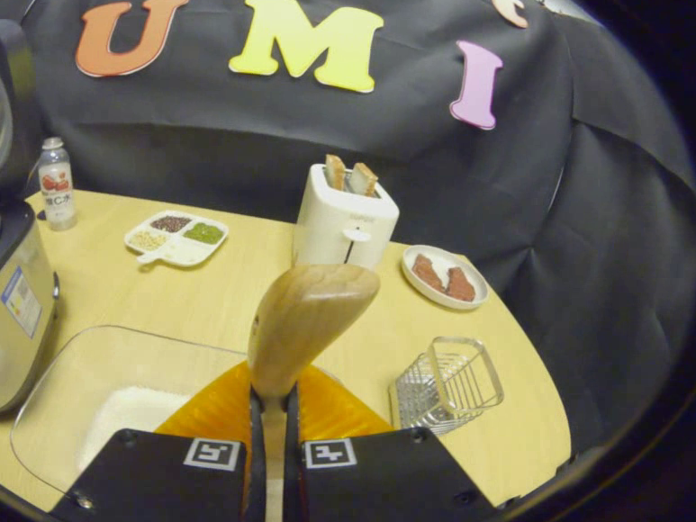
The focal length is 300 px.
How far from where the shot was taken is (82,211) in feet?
1.32

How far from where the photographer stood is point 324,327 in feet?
0.29

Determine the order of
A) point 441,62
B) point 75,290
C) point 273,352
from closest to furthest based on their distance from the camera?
1. point 273,352
2. point 75,290
3. point 441,62

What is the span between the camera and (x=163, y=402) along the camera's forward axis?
19.3cm

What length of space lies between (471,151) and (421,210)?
0.842ft

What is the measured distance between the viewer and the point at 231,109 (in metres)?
0.54

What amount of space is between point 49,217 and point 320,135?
2.048ft

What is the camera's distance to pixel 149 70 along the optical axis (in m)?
0.41

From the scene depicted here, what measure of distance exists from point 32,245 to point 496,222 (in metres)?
1.11

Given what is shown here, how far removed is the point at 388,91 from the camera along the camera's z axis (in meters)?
0.60

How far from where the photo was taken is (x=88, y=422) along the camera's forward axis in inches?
5.20

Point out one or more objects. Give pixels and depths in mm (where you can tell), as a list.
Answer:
- wire chopstick holder (446, 382)
- table (158, 296): 315 mm

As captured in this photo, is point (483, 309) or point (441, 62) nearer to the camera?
point (483, 309)

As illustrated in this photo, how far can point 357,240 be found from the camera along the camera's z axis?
0.38 meters

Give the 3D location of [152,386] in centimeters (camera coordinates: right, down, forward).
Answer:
(-17.0, 13.9, 19.8)

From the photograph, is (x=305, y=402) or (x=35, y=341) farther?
(x=35, y=341)

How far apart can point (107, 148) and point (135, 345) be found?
25.54 inches

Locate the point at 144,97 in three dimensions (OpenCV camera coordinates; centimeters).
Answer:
(-44.5, -44.5, 44.3)
